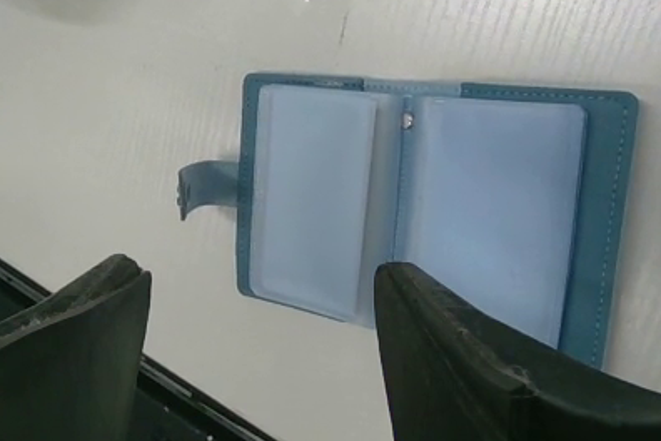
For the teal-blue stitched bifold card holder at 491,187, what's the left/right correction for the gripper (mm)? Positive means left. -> -80
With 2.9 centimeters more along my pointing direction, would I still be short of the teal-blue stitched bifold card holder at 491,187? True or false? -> True.
